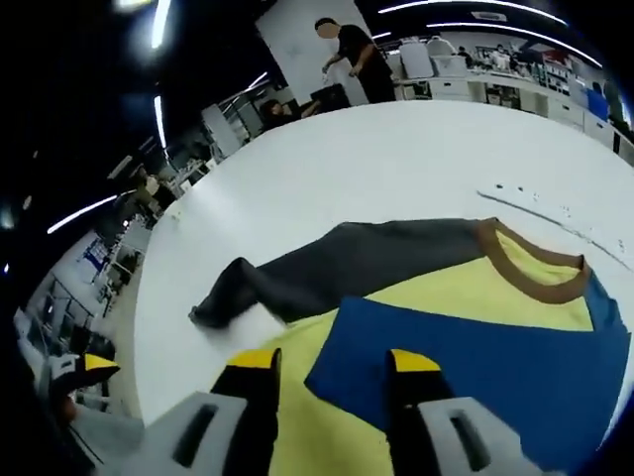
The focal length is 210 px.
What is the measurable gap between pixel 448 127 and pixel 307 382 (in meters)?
0.54

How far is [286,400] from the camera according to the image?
13.6cm

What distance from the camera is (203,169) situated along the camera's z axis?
3942 millimetres

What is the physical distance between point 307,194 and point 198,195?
2.481 ft

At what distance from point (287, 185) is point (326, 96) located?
7.202 ft

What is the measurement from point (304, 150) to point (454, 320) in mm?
588

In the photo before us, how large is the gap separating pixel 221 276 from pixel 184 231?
464 millimetres

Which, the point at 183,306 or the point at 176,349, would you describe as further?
the point at 183,306

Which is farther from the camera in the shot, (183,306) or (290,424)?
(183,306)

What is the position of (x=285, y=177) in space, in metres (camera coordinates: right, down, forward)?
(-0.099, -0.177, 0.458)

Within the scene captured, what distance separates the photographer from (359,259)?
0.20 metres

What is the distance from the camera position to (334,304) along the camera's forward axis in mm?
182

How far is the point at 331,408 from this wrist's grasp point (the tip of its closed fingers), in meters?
0.06

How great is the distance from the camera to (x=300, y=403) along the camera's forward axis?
13.1 centimetres

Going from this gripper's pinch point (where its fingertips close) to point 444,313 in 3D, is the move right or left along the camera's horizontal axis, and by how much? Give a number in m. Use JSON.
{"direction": "right", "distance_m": 0.078}

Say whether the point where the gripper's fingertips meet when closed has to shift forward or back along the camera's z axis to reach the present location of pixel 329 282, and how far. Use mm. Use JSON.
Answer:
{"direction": "forward", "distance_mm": 66}

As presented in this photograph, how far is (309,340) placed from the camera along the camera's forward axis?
0.550 feet

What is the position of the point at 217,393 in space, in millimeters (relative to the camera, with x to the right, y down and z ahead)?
(-44, 56, 61)

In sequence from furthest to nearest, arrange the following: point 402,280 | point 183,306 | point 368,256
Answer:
point 183,306, point 368,256, point 402,280

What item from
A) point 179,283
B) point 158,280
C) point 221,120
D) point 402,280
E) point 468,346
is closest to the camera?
point 468,346

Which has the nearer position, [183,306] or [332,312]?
[332,312]

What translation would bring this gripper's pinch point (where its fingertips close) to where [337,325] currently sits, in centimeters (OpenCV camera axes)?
(-0.4, 0.5, 3.7)

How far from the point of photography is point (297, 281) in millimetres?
205

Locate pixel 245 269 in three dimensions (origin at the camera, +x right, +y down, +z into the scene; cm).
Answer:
(-9.0, 1.8, 21.4)

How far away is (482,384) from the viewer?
8.9 centimetres

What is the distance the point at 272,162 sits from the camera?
609 millimetres

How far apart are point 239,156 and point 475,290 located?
1.30 metres
